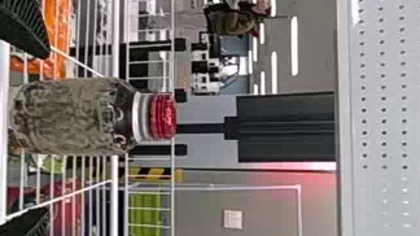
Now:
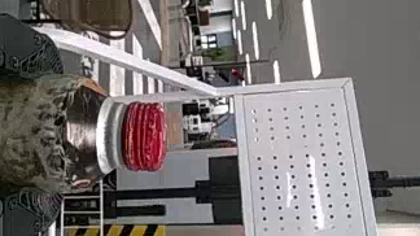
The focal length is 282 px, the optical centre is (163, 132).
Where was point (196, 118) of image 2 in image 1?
[205, 77]
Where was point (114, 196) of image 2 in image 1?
hidden
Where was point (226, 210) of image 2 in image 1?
[253, 148]
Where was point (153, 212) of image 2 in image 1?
[174, 151]
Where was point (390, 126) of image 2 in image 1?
hidden
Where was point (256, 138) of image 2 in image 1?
[359, 8]
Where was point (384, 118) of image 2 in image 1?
hidden
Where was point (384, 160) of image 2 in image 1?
hidden
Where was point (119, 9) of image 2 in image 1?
out of view
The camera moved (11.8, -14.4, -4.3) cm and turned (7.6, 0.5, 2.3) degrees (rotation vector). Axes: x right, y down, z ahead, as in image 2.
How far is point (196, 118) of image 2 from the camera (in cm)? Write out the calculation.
Match in image 1: (205, 77)
Lens distortion: small
With the camera's turn undone = (205, 77) rotated by (-7.6, -0.5, -2.3) degrees = (200, 114)
Parallax in x = 200 − 196 = 4 px, too small to triangulate
Estimated depth ≈ 872.6 cm
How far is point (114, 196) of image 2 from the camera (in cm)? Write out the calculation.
Match in image 1: hidden, so can't triangulate
Estimated depth ≈ 142.0 cm
